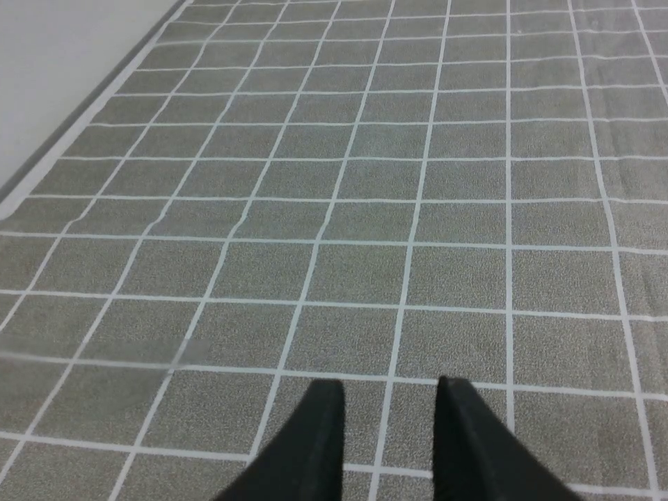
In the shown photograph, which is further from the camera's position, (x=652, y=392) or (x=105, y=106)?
(x=105, y=106)

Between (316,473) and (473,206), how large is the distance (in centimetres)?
27.0

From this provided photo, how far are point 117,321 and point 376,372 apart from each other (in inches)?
5.16

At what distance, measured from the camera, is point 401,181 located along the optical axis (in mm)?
359

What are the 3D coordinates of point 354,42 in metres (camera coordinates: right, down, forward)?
(0.016, -0.163, 0.495)

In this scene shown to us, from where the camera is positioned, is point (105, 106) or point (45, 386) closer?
point (45, 386)

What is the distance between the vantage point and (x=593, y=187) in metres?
0.333

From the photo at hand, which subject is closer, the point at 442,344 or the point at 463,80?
the point at 442,344

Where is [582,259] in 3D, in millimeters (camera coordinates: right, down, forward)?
(119, 4, 296)

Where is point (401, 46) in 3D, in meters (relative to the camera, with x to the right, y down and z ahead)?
(0.051, -0.156, 0.482)

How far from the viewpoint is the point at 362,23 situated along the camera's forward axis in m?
0.522

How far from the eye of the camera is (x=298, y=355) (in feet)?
0.916

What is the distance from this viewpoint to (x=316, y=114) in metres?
0.426

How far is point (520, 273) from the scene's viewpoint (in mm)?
295

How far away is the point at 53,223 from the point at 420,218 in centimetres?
21.3

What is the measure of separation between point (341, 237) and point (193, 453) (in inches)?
5.22

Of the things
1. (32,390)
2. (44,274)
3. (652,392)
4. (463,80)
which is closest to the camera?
(652,392)

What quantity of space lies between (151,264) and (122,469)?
0.383 ft

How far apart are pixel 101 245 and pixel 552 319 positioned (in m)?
0.240

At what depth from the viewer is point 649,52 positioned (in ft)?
1.405

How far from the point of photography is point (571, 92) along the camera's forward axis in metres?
0.404

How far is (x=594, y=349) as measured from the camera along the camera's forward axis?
0.258 meters

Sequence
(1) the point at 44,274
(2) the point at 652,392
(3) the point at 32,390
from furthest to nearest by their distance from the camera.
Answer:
(1) the point at 44,274 → (3) the point at 32,390 → (2) the point at 652,392
